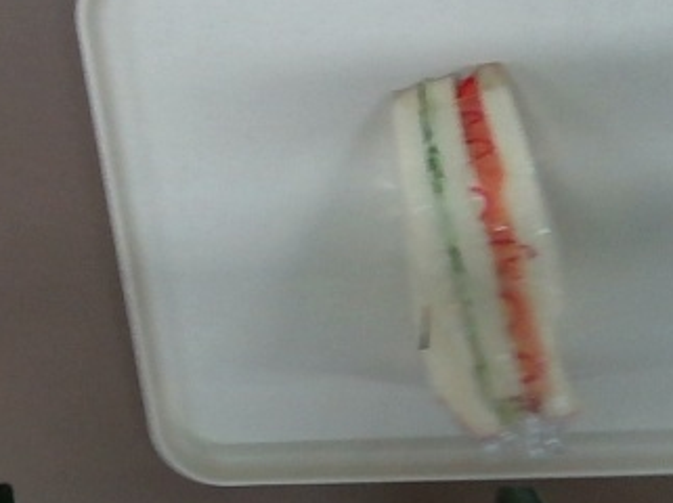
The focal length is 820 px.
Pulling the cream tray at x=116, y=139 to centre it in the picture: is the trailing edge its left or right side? left
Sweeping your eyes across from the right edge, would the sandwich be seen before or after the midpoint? before
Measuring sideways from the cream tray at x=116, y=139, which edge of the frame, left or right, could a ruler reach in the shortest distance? left
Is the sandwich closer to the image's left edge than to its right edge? no
